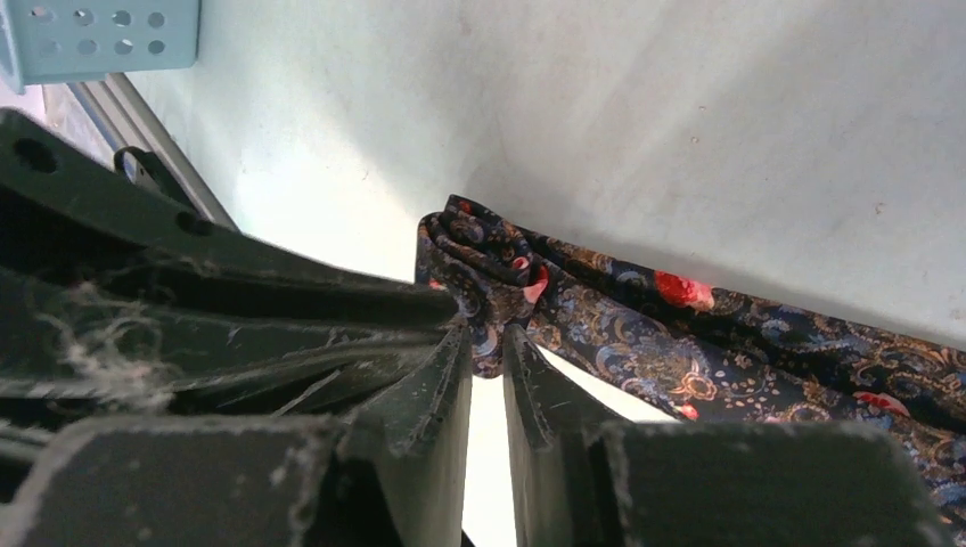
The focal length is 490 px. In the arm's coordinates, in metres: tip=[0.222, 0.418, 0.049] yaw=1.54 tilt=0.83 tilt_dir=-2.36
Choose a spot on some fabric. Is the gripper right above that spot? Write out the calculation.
Fabric: at (726, 356)
Where the gripper would land: (514, 316)
Gap right in the picture ≈ 0.061 m
Gap up in the picture ≈ 0.000 m
Picture right, in the arm's axes = (cos(yaw), sin(yaw)) = (cos(1.54), sin(1.54)) = (0.031, 1.000)
Picture up, in the arm's axes = (-sin(yaw), cos(yaw)) = (-1.000, 0.031)
Move = gap right · picture right + gap up · picture up = 0.061 · (0.031, 1.000) + 0.000 · (-1.000, 0.031) = (0.002, 0.061) m
Target = tip + move = (0.222, 0.418) + (0.002, 0.061) = (0.224, 0.479) m
Length of the move = √(0.002² + 0.061²) = 0.061 m
Lined up (within 0.02 m)? 0.061 ≥ 0.02, so no
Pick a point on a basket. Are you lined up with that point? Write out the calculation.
Basket: at (72, 40)
Where the gripper would land: (514, 316)
Gap right in the picture ≈ -0.225 m
Gap up in the picture ≈ 0.097 m
Picture right, in the arm's axes = (cos(yaw), sin(yaw)) = (cos(1.54), sin(1.54)) = (0.031, 1.000)
Picture up, in the arm's axes = (-sin(yaw), cos(yaw)) = (-1.000, 0.031)
Move = gap right · picture right + gap up · picture up = -0.225 · (0.031, 1.000) + 0.097 · (-1.000, 0.031) = (-0.104, -0.222) m
Target = tip + move = (0.222, 0.418) + (-0.104, -0.222) = (0.118, 0.196) m
Length of the move = √((-0.104)² + (-0.222)²) = 0.245 m
Lined up (within 0.02 m)? 0.245 ≥ 0.02, so no
